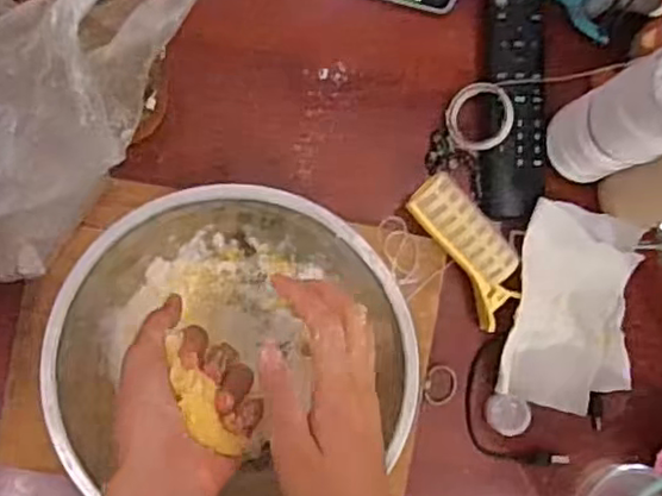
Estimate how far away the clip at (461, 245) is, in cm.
52.6
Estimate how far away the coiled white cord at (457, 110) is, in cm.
53.5
